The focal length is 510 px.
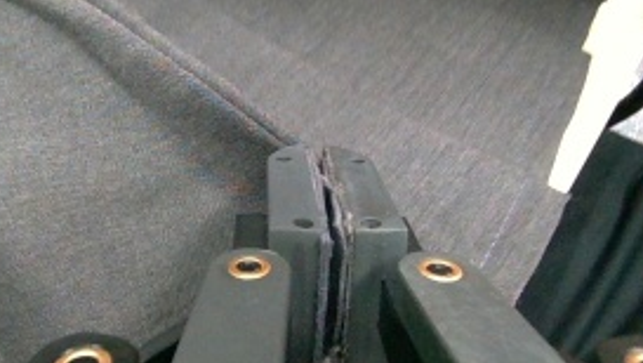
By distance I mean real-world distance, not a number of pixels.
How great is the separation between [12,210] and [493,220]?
13.1 cm

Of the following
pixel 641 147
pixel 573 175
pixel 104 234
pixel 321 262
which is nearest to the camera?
pixel 321 262

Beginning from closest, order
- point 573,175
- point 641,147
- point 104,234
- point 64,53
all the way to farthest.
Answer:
1. point 104,234
2. point 64,53
3. point 573,175
4. point 641,147

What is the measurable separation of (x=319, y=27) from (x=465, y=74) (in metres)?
0.054

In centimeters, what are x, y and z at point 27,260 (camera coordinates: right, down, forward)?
(-6.5, 1.8, 10.8)

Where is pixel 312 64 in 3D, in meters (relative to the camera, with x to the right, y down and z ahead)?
(-0.003, -0.039, 0.169)

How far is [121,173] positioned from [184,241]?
2.6 centimetres

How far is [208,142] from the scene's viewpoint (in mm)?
138

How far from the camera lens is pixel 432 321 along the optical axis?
65 mm

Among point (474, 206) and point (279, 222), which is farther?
point (474, 206)

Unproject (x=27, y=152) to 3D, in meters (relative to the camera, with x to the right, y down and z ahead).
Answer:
(-0.082, -0.008, 0.135)

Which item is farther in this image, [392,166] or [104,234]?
[392,166]

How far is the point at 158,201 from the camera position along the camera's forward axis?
12.2 centimetres

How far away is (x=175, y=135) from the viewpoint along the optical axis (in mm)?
138

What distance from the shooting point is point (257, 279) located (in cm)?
7.0

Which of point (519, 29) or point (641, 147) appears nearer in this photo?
point (519, 29)

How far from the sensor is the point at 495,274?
0.145 metres

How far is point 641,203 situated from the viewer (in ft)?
0.935

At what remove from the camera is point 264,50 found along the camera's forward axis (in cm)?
16.6

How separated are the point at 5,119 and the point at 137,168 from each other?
0.156 feet

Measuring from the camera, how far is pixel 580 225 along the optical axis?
10.94 inches

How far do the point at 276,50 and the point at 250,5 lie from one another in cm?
2.1

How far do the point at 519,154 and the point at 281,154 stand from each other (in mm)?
91
